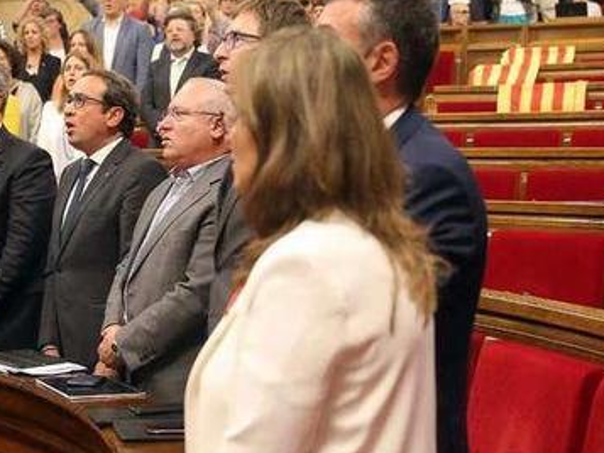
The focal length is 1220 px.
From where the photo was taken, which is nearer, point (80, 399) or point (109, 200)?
point (80, 399)

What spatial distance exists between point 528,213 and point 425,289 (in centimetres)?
253

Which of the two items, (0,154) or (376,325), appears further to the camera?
(0,154)

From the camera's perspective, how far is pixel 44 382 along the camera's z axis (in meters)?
2.26

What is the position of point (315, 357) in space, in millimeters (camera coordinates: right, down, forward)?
(11, 113, 1058)

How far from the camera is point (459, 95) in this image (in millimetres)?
7561

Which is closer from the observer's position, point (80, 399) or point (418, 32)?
point (418, 32)

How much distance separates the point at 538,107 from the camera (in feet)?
22.1

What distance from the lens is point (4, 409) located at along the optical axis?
241cm

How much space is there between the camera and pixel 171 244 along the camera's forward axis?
2.50m

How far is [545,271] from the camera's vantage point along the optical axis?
3353 millimetres

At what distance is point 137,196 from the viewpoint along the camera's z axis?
294 centimetres

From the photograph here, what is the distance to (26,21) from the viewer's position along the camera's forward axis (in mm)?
5916

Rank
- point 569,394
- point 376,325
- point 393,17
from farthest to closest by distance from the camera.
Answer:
1. point 569,394
2. point 393,17
3. point 376,325

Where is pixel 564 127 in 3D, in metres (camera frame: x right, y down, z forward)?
(1.10, -0.41, 5.37)

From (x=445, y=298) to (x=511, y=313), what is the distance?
1054 millimetres

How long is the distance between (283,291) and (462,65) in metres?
8.76

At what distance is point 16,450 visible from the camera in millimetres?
2430

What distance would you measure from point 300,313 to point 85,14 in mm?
10003

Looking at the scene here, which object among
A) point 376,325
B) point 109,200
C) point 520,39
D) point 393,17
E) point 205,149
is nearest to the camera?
point 376,325

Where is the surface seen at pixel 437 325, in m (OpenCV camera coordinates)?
(0.16, 0.12, 1.45)

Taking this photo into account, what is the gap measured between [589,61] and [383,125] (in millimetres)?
7909

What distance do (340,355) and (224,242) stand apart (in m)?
1.16
